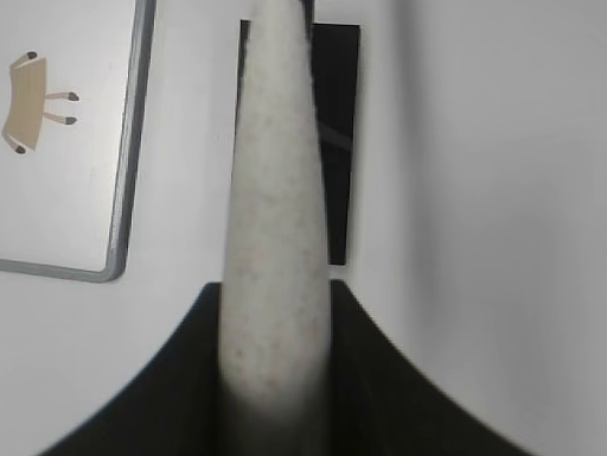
Input: How far away does point (369,131) sit from the point where this was shot?
Output: 39.0 centimeters
Input: Estimate the distance between the camera and point (113,276).
Output: 39.2 centimeters
Input: i need the depth for point (363,35)
Output: 38.5 centimeters
Input: What is the distance between the camera and point (557,399)?
Output: 40.6 centimeters
Input: Let me know the depth of point (305,362).
Output: 9.1 centimeters
Input: I want to know how far point (142,215) is from the camera.
Output: 39.5 centimeters
Input: I'd like to know the distance between point (142,215) and point (305,362).
Output: 32.4 centimeters
